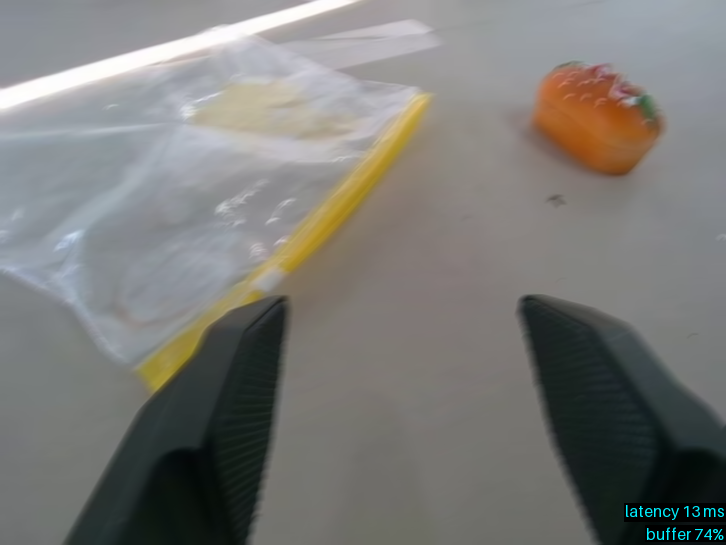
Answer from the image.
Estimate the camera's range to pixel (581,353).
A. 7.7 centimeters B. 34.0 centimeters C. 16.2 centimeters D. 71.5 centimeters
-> A.
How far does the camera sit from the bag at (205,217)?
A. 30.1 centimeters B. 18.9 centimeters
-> B.
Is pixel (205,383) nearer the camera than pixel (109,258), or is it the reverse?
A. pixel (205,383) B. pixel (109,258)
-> A.
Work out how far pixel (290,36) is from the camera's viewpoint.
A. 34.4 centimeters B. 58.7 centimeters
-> A.
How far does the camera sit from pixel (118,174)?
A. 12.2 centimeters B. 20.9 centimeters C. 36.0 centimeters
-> B.
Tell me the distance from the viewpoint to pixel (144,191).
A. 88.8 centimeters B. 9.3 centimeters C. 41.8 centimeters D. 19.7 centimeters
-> D.
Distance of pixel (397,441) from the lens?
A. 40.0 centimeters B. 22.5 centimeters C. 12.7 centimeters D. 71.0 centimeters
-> C.
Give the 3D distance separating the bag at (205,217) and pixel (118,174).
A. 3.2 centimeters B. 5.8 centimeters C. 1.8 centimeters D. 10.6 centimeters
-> B.
